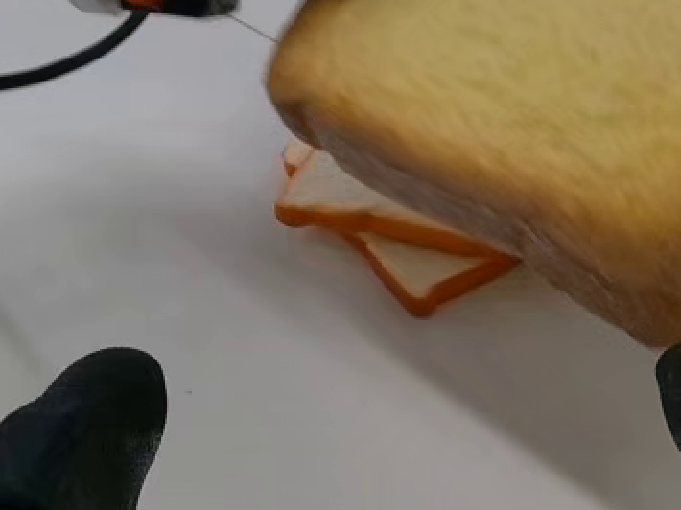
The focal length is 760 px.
(1) Calculate the distance from the point at (386,311) to the bread slice at (612,54). Tell me briefly.
Solution: Around 13.9 cm, point to point.
(2) What's the distance from my viewpoint to the point at (338,146)? Answer in a sentence.
Solution: It's about 21.0 cm away.
(3) Give the depth of the bread slice at (612,54) relative to the camera. Answer in a sentence.
Solution: The bread slice at (612,54) sits about 18.0 cm away.
(4) which is deeper the point at (265,188) or the point at (447,280)
Answer in a sentence.
Solution: It would be the point at (265,188).
